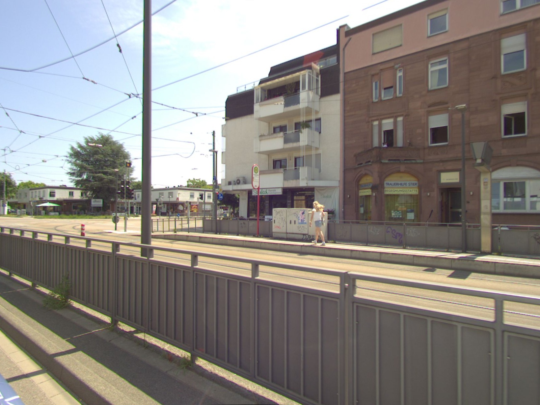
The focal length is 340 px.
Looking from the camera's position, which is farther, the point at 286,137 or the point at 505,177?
the point at 286,137

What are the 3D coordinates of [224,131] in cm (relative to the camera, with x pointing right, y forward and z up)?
(-461, 3419, 707)

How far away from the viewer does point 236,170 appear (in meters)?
31.5

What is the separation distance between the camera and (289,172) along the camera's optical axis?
2784 centimetres

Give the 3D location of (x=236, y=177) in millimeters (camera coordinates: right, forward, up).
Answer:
(-3105, 30778, 2253)

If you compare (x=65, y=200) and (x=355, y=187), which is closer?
(x=355, y=187)

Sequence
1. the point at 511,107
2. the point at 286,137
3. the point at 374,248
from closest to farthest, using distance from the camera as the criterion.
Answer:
the point at 374,248, the point at 511,107, the point at 286,137

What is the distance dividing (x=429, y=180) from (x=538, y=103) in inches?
248

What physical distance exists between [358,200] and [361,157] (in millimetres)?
2947

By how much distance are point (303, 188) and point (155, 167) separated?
2364cm

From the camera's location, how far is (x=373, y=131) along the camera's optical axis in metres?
23.8

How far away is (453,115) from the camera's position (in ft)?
67.6

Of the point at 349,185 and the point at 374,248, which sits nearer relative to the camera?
the point at 374,248

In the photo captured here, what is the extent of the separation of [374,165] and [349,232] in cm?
893

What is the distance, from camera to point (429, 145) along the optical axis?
21.4m

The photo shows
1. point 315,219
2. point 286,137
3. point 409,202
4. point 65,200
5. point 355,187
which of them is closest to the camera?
point 315,219

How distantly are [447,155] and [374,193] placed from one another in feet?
15.4

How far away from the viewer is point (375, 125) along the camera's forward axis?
23.7 m

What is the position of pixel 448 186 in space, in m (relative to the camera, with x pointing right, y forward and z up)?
(12.03, 23.40, 1.08)

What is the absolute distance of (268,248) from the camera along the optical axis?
12918 millimetres

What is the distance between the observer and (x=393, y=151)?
2172 cm

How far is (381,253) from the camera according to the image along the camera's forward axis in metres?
10.9

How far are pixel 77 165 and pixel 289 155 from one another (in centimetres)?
6215
